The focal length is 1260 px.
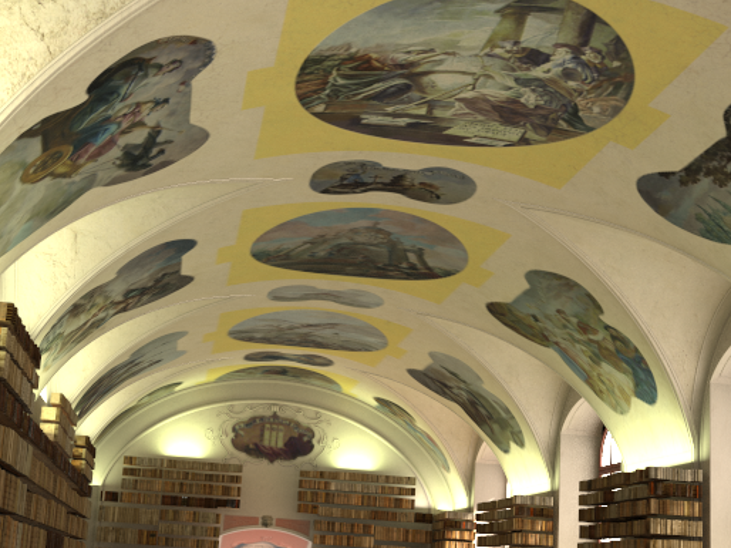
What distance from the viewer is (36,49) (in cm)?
1127

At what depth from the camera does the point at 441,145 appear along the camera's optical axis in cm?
1690

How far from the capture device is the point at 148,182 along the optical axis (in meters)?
16.2

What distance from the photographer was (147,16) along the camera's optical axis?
37.5ft

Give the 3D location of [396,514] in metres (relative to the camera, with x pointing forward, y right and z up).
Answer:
(36.21, 0.88, -6.93)

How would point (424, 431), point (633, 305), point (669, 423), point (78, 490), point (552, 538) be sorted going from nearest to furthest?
point (633, 305)
point (669, 423)
point (552, 538)
point (78, 490)
point (424, 431)

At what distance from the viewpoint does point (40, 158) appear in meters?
13.1

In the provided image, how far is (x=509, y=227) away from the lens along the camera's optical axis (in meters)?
19.5

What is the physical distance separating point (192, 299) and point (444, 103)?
416 inches

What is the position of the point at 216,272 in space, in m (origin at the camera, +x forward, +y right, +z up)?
(23.03, -2.73, 0.02)

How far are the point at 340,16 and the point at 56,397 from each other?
40.3 feet

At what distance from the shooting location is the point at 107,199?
52.4 feet

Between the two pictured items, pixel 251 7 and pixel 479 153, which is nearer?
pixel 251 7

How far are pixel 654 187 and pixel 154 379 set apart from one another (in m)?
20.2

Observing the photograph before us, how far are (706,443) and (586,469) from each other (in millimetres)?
7740

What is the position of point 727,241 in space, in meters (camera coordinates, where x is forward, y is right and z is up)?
(16.35, 4.63, 0.41)

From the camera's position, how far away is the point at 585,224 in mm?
18664

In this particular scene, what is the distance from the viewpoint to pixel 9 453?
16.1m

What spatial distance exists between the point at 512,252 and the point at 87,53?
1048 cm

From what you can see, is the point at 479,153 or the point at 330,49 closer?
the point at 330,49

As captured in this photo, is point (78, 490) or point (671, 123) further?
point (78, 490)

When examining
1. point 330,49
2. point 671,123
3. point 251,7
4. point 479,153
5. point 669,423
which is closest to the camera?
point 251,7

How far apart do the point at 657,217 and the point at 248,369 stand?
20.3 m
